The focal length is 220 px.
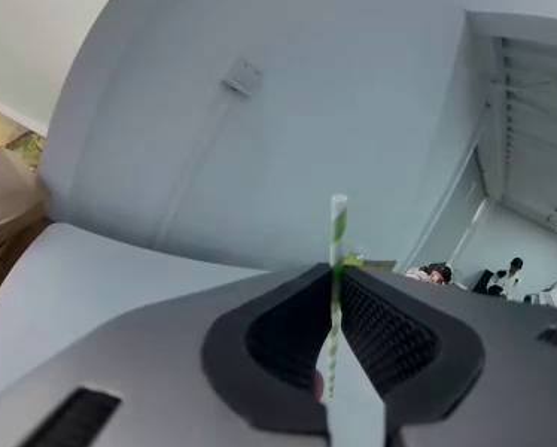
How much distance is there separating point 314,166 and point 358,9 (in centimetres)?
55.6

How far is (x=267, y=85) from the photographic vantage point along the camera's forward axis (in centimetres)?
52.9

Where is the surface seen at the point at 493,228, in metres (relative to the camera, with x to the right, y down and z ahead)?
(5.079, 0.466, 3.987)

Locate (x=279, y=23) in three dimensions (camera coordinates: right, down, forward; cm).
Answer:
(-2.6, -49.7, 43.1)

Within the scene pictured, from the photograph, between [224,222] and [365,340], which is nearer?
[365,340]

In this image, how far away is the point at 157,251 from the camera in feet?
2.22

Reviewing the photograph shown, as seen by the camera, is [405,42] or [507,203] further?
[507,203]

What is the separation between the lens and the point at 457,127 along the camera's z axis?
1159 mm

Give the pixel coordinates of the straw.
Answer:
[337, 245]

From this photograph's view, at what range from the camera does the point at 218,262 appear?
81.0 cm

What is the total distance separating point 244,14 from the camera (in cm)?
39.3

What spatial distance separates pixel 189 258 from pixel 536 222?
260.10 inches

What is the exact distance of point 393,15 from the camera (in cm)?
50.6

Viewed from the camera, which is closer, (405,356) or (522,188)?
(405,356)

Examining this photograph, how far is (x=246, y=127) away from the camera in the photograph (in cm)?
58.0

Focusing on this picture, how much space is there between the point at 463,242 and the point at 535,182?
2.65 meters

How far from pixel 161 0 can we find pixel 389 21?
73.4 cm

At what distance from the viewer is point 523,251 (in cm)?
345.2
